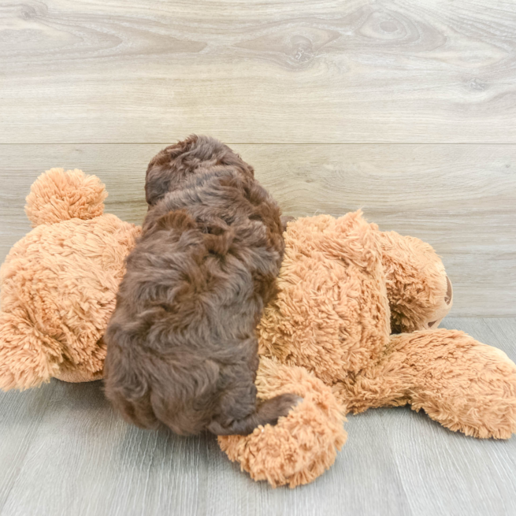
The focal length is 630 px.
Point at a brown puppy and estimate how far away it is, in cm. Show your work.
Location: (197, 296)
Opposite edges: (183, 433), (211, 138)
Size in pixels = √((211 − 183)² + (433 − 138)²) = 296 px
Actual size ≈ 25.1 cm
Depth = focal length × actual size / size in pixels = 630 × 25.1 / 296 = 53.4 cm
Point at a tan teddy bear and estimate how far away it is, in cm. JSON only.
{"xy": [295, 326], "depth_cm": 57.9}
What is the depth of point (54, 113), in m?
0.708
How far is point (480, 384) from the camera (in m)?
0.578
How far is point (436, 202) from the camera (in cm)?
73.2
